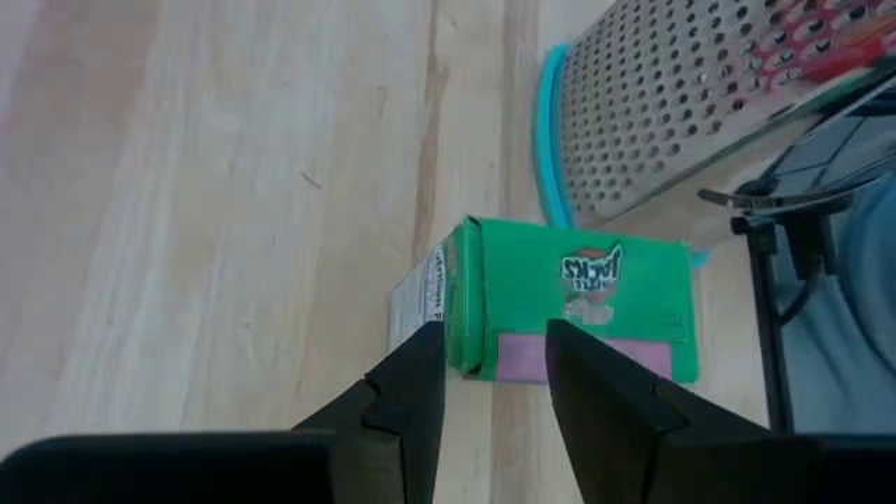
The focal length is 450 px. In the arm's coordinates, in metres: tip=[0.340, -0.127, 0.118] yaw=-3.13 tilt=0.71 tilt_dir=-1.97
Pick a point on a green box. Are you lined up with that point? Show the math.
Green box: at (576, 303)
Going straight down, the gripper lands at: (483, 338)
Error right in the picture ~ 0.027 m
Error up in the picture ~ 0.011 m
Picture right, in the arm's axes = (cos(yaw), sin(yaw)) = (cos(-3.13), sin(-3.13)) = (-1.000, -0.012)
Picture up, in the arm's axes = (-sin(yaw), cos(yaw)) = (0.012, -1.000)
Move = error right * picture right + error up * picture up = 0.027 * (-1.000, -0.012) + 0.011 * (0.012, -1.000) = (-0.027, -0.011) m
Goal = tip + move = (0.340, -0.127) + (-0.027, -0.011) = (0.313, -0.138) m
Distance to move = sqrt((-0.027)**2 + (-0.011)**2) = 0.029 m
Lined up (within 0.02 m)? 0.029 >= 0.02, so no
